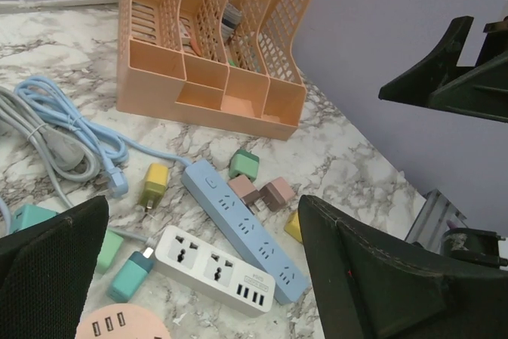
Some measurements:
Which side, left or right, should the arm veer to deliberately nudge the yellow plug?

left

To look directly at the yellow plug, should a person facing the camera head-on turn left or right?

right

